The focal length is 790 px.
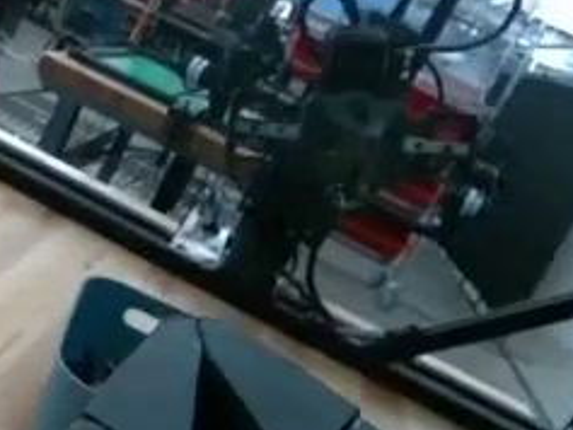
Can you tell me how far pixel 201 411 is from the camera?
0.274 feet

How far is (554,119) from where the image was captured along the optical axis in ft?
17.341

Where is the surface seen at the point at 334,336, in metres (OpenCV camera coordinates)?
(0.042, 0.118, 0.777)

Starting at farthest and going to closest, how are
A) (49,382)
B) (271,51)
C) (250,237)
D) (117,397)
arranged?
(271,51) → (250,237) → (49,382) → (117,397)

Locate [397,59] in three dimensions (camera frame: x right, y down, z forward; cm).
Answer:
(8.1, -11.9, 62.5)

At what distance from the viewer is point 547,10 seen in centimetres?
547.9

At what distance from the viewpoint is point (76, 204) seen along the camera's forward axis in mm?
763

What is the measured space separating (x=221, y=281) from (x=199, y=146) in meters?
1.068

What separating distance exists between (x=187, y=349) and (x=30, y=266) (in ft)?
1.802

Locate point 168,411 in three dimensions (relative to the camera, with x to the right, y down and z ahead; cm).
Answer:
(-1.1, 1.9, 7.4)

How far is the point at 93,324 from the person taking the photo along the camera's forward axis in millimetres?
471

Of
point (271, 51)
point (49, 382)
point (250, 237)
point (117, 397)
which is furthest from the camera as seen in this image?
point (271, 51)

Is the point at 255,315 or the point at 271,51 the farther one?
the point at 271,51

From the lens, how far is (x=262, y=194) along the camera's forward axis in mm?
752

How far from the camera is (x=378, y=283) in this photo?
188.86 inches

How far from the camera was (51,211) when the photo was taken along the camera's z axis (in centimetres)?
74.6

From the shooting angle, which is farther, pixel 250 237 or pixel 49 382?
pixel 250 237

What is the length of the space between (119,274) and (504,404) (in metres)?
0.422

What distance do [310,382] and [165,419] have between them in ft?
0.061

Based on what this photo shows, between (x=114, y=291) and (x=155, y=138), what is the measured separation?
1.353 metres

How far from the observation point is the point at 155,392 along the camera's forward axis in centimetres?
7.8

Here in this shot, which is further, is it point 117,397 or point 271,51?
point 271,51

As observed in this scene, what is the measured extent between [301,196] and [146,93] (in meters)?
1.253
